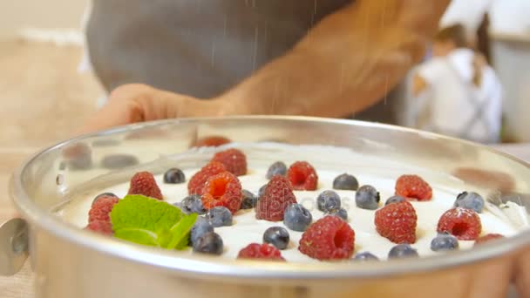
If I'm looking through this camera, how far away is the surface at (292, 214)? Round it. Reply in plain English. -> From the viewpoint of this photo, the surface at (292, 214) is 43 centimetres away.
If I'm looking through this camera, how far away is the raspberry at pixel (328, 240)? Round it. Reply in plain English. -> From the viewpoint of this photo, the raspberry at pixel (328, 240) is 39 centimetres away.
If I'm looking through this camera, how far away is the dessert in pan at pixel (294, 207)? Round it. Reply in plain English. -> From the viewpoint of this photo, the dessert in pan at pixel (294, 207) is 43 centimetres away.
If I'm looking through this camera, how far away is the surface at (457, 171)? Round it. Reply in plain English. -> From the viewpoint of this photo, the surface at (457, 171) is 51 centimetres away.
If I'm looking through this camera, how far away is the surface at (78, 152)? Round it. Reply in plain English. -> From the viewpoint of this photo, the surface at (78, 152) is 48 centimetres away.
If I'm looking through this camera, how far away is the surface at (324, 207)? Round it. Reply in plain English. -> From the viewpoint of this photo, the surface at (324, 207) is 46 centimetres away.
